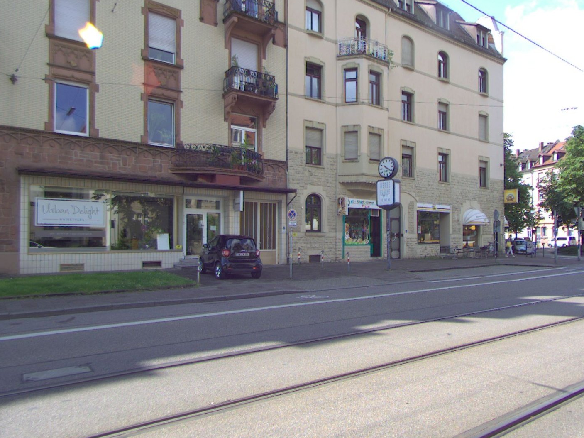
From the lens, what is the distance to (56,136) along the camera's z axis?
49.8 feet

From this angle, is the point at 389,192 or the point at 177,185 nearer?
the point at 177,185

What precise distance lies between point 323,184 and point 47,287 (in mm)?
15120

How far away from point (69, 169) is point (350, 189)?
14.5 meters

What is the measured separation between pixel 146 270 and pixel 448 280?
10945 millimetres

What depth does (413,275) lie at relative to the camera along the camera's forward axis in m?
17.1

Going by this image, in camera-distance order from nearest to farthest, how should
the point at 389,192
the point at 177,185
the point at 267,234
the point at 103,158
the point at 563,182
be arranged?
the point at 103,158 → the point at 177,185 → the point at 389,192 → the point at 267,234 → the point at 563,182

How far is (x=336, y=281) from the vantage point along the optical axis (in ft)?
47.5

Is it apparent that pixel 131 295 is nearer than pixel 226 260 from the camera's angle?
Yes

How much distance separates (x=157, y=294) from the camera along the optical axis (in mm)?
10542

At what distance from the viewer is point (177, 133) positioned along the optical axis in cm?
1792

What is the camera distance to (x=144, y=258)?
1684 cm

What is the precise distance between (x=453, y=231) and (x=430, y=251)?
307 centimetres

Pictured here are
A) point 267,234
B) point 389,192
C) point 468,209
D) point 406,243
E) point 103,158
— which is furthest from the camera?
point 468,209

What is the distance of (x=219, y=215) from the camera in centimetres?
1958

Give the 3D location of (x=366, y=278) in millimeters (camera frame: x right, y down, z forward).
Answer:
(2831, 2168, 15469)

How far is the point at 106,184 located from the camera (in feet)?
52.9

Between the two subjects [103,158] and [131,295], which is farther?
[103,158]

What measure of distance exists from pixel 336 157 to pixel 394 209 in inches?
230

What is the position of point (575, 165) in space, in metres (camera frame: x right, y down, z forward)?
(30.76, -5.53, 45.05)

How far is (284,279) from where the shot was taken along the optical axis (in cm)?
1430

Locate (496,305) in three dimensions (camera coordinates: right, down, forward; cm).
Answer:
(440, 180, 884)

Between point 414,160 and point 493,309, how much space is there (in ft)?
65.3
